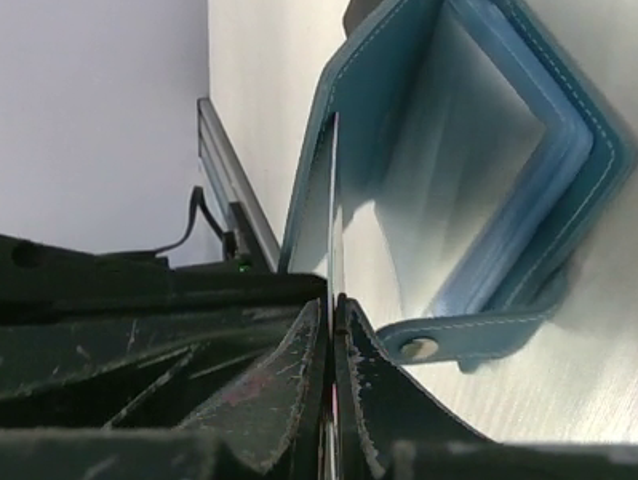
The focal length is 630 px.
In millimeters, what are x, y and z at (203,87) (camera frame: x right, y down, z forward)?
(-134, -179, 735)

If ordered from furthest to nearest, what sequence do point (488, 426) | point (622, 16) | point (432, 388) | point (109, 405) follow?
point (432, 388) > point (488, 426) > point (109, 405) > point (622, 16)

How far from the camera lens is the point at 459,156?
7.38 inches

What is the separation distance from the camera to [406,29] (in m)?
0.17

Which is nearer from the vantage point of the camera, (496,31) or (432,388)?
(496,31)

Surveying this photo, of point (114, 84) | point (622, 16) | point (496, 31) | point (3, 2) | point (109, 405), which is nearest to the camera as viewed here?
point (622, 16)

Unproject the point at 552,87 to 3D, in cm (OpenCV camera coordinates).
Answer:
(5.5, -3.6, 14.3)

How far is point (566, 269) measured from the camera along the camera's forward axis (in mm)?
160

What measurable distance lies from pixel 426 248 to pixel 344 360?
0.13 metres

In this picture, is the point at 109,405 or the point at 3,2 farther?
the point at 3,2

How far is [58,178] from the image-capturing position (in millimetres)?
745

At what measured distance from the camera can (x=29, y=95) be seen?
2.234 ft

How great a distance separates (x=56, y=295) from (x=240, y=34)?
37.8cm

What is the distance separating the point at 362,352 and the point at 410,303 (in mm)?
150

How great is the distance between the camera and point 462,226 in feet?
0.65

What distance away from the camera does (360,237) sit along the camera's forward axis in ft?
0.98

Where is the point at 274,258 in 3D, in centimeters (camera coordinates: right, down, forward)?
(-3.3, 1.4, 47.2)

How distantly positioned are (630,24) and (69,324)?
149 mm

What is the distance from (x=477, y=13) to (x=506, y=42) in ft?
0.04

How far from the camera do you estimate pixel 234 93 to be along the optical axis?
1.791ft

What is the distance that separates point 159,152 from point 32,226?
176 mm

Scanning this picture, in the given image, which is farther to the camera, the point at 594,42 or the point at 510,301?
the point at 510,301

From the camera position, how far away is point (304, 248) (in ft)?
0.58
